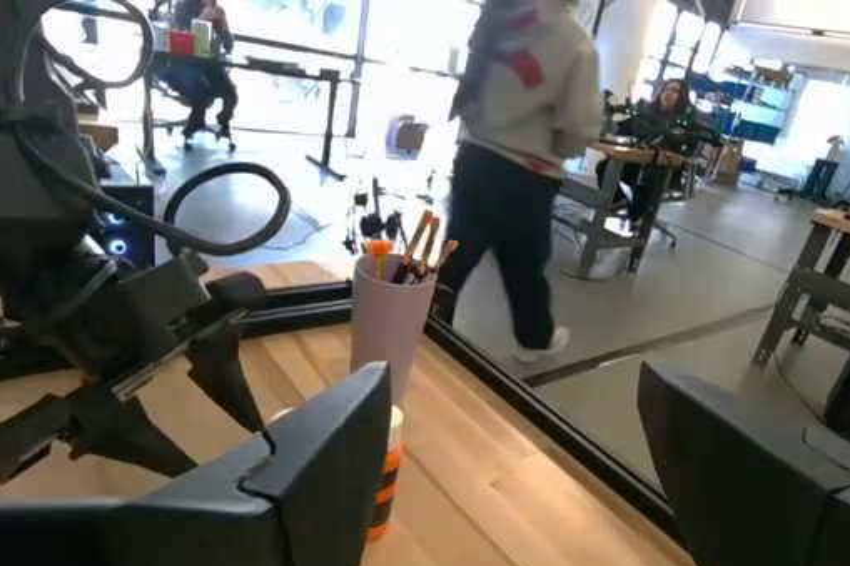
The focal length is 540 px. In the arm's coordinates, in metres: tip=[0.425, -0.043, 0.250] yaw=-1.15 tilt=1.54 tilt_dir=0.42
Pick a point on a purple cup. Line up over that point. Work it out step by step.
Purple cup: pixel (389, 326)
Spot straight below the gripper: below the image
Gap right in the image ≈ -0.067 m
Gap up in the image ≈ 0.350 m
Image right, in the arm's axes = (cos(yaw), sin(yaw)) = (cos(-1.15), sin(-1.15)) = (0.408, -0.913)
Image up, in the arm's axes = (-sin(yaw), cos(yaw)) = (0.913, 0.408)
Move = gap right * image right + gap up * image up = -0.067 * (0.408, -0.913) + 0.350 * (0.913, 0.408) = (0.292, 0.204) m
Target = tip + move = (0.425, -0.043) + (0.292, 0.204) = (0.717, 0.161) m
Length of the move = sqrt(0.292^2 + 0.204^2) = 0.356 m
Lined up to begin with (within 0.02 m)? 0.356 >= 0.02, so no
